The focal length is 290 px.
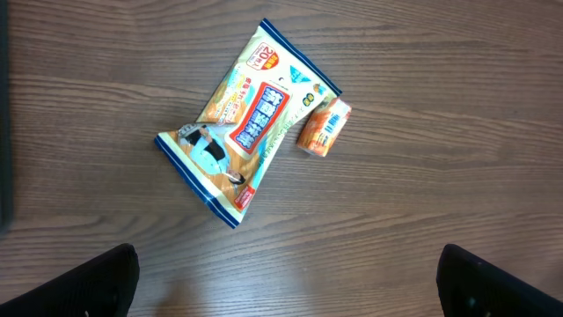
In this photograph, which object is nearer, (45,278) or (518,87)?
(45,278)

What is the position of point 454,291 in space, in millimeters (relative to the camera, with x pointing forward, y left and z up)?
(79, -48, -37)

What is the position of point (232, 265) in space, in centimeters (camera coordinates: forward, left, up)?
(39.1, 6.8, -14.5)

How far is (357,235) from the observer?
0.432 meters

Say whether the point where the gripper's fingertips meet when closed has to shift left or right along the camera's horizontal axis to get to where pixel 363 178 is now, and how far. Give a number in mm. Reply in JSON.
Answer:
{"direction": "right", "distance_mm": 122}

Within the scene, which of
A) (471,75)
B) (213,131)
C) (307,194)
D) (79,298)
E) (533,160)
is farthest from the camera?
(533,160)

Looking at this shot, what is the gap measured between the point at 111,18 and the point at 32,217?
24.9cm

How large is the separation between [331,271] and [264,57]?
1.041ft

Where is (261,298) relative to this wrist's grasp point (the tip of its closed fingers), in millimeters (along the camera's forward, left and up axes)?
(309, 29, -164)

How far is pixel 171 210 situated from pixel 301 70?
9.56 inches

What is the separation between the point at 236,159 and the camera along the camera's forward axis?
0.332 metres

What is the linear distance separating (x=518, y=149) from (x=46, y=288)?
2.094 ft

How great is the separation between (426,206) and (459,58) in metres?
0.243

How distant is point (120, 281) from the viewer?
8.8 cm

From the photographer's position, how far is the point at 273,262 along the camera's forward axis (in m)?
0.404

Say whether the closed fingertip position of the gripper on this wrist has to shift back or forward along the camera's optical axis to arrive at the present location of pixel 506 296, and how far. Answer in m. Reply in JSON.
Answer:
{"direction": "back", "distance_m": 0.032}

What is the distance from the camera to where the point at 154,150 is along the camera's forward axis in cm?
35.5

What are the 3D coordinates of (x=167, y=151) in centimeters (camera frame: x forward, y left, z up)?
(33.5, 13.5, 1.0)

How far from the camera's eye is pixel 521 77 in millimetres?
486

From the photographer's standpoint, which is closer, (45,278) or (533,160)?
(45,278)

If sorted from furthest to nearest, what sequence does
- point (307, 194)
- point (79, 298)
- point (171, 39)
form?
point (307, 194) → point (171, 39) → point (79, 298)

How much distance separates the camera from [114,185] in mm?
348

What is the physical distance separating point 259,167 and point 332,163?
0.407 feet

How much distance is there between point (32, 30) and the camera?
31.5 centimetres

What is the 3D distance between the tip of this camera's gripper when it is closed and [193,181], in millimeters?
262

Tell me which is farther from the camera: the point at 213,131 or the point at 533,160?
the point at 533,160

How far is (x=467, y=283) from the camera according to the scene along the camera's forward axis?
0.073 meters
